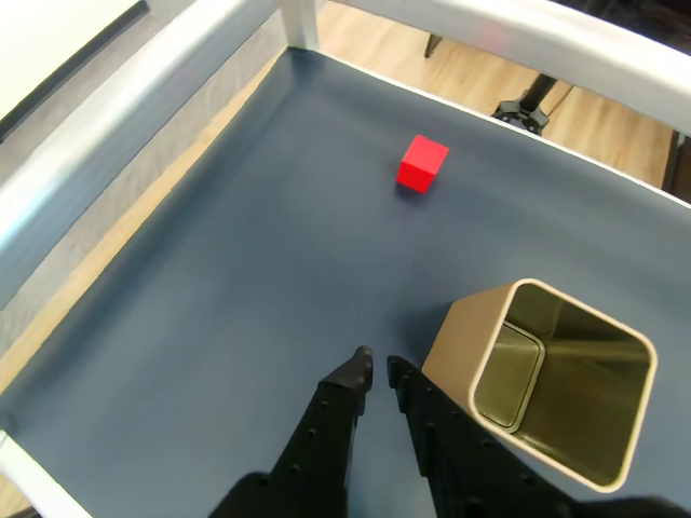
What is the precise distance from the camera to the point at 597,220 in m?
0.206

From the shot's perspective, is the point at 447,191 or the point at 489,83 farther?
the point at 489,83

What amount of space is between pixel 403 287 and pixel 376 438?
10.6cm

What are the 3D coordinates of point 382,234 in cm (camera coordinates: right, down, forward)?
(3.4, -1.8, 20.3)

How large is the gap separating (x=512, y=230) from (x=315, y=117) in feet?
0.589

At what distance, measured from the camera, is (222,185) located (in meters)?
0.208

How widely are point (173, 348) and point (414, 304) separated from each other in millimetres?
177

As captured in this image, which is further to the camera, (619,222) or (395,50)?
(395,50)

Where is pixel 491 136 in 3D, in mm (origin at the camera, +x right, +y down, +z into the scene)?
(125, -100, 216)

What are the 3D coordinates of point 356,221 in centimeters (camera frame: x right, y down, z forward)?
(1.5, -2.9, 20.5)

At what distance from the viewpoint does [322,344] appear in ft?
0.628

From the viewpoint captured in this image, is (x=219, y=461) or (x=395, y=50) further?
(x=395, y=50)

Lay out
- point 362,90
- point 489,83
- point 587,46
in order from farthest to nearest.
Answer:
point 489,83
point 362,90
point 587,46

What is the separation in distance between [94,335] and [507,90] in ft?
4.333

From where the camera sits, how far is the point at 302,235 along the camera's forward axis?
0.666 ft

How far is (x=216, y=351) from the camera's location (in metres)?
0.191

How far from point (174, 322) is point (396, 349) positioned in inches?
6.41

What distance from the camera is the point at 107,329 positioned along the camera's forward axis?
0.637 feet

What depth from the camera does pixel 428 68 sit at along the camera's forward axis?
999 millimetres

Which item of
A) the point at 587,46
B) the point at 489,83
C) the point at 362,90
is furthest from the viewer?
the point at 489,83

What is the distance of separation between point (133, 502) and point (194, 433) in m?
0.062

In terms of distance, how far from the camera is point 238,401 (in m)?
0.186

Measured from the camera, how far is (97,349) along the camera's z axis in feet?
0.631
